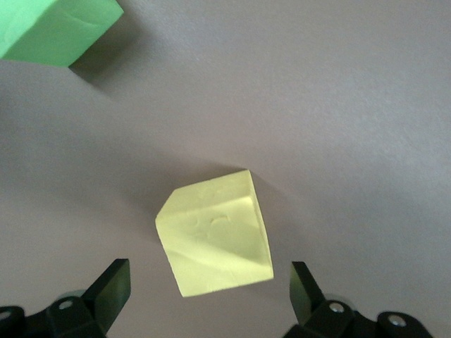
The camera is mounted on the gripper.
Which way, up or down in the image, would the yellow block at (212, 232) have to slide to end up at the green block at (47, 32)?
up
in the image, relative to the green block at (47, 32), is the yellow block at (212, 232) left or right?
right
